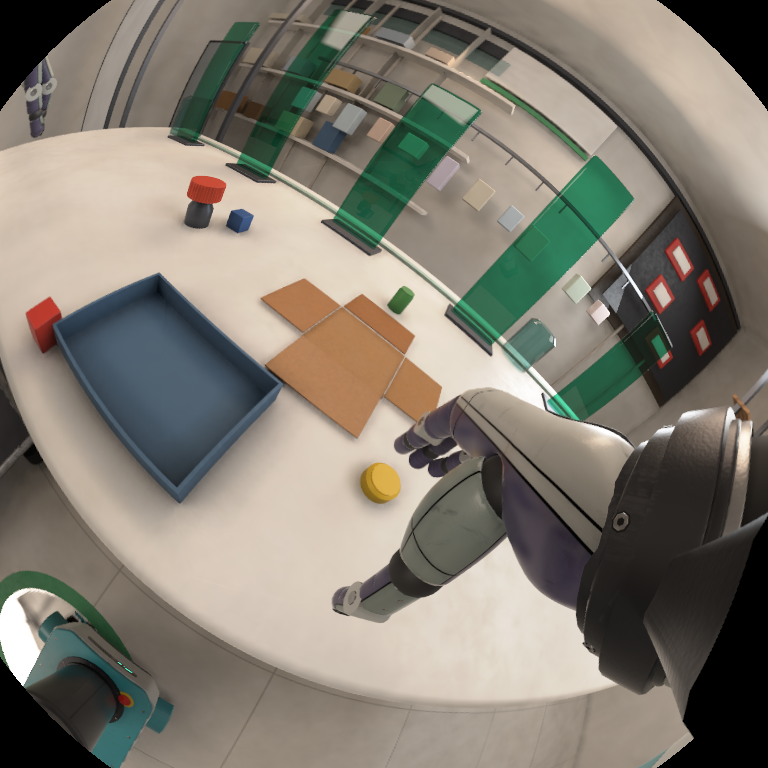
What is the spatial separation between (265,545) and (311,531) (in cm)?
4.5

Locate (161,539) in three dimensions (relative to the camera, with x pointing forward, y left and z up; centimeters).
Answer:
(14.5, 16.8, -11.7)

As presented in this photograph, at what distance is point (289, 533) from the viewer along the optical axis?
21.2cm

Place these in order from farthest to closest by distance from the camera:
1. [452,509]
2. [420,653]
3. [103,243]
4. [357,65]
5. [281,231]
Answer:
[357,65] → [281,231] → [103,243] → [420,653] → [452,509]

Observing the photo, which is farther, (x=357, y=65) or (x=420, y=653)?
(x=357, y=65)

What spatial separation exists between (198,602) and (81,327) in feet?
0.941

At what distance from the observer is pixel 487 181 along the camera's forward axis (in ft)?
6.035

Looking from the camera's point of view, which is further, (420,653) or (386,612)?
(420,653)

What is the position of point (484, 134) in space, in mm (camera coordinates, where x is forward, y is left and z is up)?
(1449, -752, 1867)

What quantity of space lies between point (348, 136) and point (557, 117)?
73.13 inches

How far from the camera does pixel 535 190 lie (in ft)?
5.231

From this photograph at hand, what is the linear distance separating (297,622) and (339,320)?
1.330 ft

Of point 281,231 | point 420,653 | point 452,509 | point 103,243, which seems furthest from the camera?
point 281,231

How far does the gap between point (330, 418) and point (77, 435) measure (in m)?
0.267

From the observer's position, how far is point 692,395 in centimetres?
181.3

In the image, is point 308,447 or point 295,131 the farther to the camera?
point 295,131

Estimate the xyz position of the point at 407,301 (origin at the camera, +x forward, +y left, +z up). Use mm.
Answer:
(560, -48, 168)

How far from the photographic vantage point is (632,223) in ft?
4.978

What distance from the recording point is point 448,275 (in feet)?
7.903

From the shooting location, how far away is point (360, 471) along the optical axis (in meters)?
0.297

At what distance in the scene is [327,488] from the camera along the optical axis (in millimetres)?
262

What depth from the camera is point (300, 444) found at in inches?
10.86

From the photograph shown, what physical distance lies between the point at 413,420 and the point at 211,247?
434 mm
